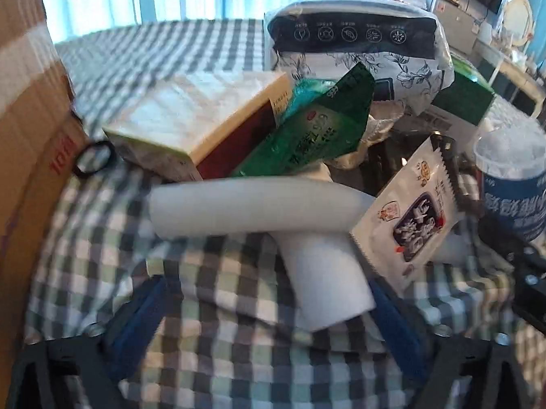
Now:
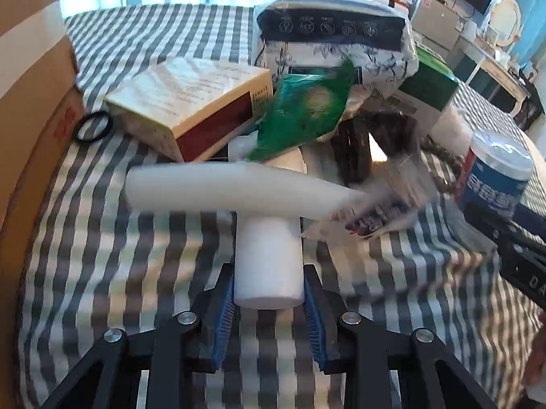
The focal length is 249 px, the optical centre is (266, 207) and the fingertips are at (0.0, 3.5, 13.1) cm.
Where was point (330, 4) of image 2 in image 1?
[350, 7]
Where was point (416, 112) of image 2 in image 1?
[450, 128]
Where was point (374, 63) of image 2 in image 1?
[406, 73]
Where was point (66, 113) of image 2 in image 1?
[63, 143]
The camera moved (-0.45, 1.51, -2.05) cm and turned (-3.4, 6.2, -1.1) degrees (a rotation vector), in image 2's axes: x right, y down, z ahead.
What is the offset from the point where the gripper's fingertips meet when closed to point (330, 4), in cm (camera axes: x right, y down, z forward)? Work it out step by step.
In image 1: (350, 7)
Lens distortion: too large to triangulate
Estimated depth ≈ 13.0 cm
Right of the camera ≈ 4.6 cm
Down from the camera ≈ -14.5 cm
From the fingertips = (right, down, depth) − fingertips = (4.6, -14.5, 13.0) − (0.0, 3.5, 13.1) = (4.6, -18.0, -0.1) cm
Would closing now pinch that exact spot? no
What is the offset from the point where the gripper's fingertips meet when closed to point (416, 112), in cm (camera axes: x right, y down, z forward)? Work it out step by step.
In image 1: (450, 128)
Lens distortion: too large to triangulate
Estimated depth ≈ 19.5 cm
Right of the camera ≈ 14.5 cm
Down from the camera ≈ -9.1 cm
From the fingertips = (right, down, depth) − fingertips = (14.5, -9.1, 19.5) − (0.0, 3.5, 13.1) = (14.5, -12.6, 6.4) cm
Would closing now pinch that exact spot? no
